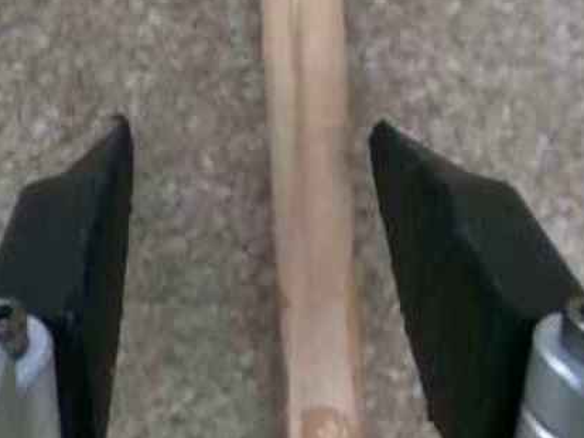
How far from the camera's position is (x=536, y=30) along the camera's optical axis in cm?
15.0

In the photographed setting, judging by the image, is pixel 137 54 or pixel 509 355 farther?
pixel 137 54

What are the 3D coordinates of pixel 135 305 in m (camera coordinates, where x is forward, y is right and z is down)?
(0.132, -0.031, 0.013)

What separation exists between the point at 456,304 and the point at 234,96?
5.5 centimetres

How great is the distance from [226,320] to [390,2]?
5.8 cm

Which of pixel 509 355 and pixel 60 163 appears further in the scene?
pixel 60 163

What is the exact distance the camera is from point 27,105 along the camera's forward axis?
0.404ft

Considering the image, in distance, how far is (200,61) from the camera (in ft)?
0.430

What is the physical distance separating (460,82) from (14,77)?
90 mm

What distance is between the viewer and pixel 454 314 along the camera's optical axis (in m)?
0.100

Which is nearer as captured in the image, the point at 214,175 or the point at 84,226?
the point at 84,226

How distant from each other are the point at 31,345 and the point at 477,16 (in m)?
0.107

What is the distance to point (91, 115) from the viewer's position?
0.415 feet

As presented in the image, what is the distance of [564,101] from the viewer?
15.3 centimetres

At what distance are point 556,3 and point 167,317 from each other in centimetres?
9.5

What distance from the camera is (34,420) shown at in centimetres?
7.5

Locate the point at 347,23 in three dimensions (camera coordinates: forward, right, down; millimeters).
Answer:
(138, 10, -29)

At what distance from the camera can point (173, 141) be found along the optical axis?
0.132 meters

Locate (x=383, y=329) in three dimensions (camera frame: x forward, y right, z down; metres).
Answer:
(0.147, 0.018, 0.017)

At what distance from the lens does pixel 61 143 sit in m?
0.125

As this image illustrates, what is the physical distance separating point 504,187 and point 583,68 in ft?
0.197
